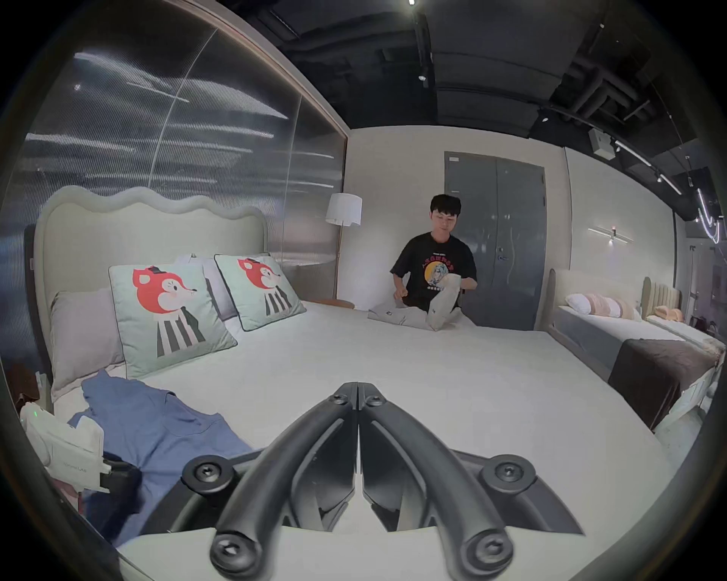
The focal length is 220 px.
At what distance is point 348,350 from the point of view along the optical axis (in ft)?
2.485

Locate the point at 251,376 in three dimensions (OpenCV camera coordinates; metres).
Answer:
(-0.312, 0.237, 0.519)

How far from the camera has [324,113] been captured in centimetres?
202.1

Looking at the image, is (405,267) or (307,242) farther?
(307,242)

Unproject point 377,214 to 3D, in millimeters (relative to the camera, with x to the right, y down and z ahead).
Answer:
(183, -1023, 2734)

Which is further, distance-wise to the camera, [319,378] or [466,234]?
[466,234]

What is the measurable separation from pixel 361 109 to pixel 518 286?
135.10 inches

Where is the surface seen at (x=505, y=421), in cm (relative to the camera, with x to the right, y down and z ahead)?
(33.5, 30.5, 37.4)

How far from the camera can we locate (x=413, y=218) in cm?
260.9

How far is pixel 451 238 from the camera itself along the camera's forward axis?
1354mm

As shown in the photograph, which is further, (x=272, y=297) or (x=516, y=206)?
(x=516, y=206)

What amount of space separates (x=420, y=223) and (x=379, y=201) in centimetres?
61.6

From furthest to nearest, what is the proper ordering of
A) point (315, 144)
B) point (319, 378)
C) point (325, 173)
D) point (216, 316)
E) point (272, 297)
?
1. point (325, 173)
2. point (315, 144)
3. point (272, 297)
4. point (216, 316)
5. point (319, 378)

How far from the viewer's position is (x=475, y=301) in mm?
2527

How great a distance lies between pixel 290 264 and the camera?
1952mm

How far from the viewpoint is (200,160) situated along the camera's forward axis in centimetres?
87.5

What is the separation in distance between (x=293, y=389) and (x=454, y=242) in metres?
1.288

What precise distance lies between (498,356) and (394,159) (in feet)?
9.050

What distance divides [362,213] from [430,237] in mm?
1638

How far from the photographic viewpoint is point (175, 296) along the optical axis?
539 mm

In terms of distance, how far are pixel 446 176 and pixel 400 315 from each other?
2252 mm

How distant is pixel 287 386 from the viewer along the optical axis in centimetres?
50.6

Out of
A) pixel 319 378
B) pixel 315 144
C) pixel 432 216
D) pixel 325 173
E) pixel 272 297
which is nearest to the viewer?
pixel 319 378
